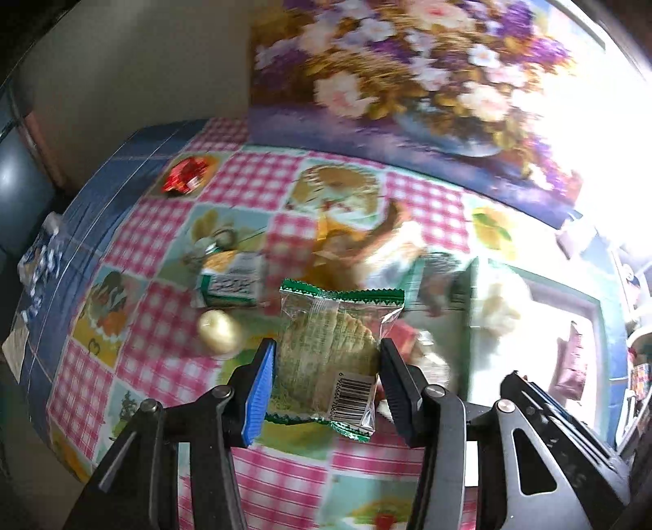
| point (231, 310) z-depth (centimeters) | 23.3 |
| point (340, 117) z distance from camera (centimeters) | 30.8 |
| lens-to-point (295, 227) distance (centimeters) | 28.1 |
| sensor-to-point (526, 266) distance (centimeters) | 26.6 |
